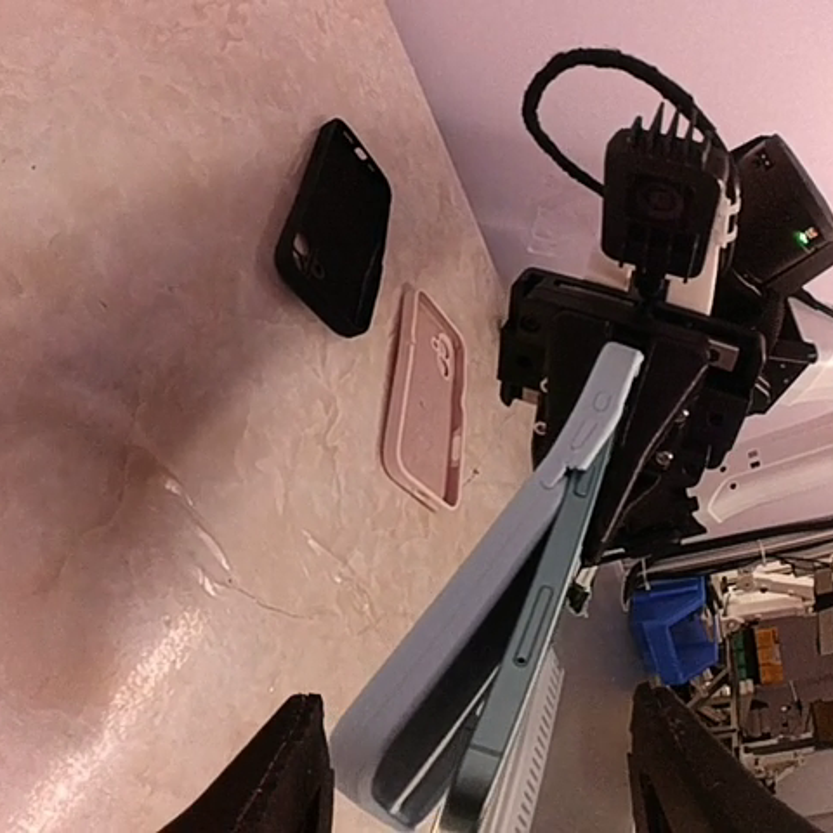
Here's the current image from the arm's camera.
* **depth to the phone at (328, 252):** 0.341 m
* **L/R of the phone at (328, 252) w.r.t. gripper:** left
